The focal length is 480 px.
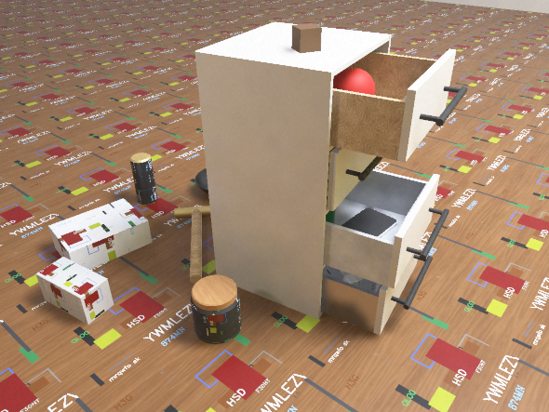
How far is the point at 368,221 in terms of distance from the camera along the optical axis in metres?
0.955

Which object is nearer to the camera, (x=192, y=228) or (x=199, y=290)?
(x=199, y=290)

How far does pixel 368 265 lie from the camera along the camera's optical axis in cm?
81.0

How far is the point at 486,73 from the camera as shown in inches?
87.65

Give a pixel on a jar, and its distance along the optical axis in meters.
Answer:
(216, 309), 0.822 meters

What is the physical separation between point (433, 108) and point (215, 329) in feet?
1.714

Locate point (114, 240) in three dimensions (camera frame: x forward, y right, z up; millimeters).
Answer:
(1061, -355, -77)

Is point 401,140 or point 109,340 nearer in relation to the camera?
point 401,140

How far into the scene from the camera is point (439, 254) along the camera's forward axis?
3.555ft

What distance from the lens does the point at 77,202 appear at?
1290 millimetres

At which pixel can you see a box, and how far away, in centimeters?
(75, 289), 89.4 centimeters

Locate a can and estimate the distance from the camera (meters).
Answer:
[143, 179], 1.226 meters

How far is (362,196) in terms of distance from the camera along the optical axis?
1.019 m

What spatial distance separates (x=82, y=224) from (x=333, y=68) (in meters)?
0.704

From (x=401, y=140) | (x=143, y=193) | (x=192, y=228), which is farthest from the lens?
(x=143, y=193)

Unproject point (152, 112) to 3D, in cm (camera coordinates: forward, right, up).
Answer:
(185.0, -47.6, 36.6)

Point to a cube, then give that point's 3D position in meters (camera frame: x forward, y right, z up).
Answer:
(306, 37), at (0.741, 0.050, 0.263)

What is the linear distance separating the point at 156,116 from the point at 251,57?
1.155 meters

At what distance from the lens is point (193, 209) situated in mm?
1207

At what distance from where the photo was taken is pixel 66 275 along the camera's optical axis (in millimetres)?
928

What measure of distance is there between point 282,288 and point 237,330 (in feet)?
0.391
